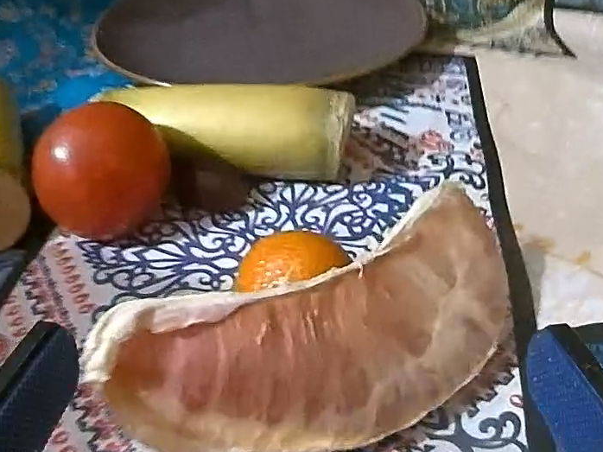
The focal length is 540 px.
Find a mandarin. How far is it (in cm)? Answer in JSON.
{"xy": [291, 260], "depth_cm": 13.2}
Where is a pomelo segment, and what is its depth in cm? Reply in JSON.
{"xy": [308, 362], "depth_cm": 10.8}
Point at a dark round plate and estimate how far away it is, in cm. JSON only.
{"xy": [261, 25], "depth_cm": 31.4}
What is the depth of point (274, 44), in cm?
29.3
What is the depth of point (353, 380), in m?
0.11
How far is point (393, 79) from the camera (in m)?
0.27
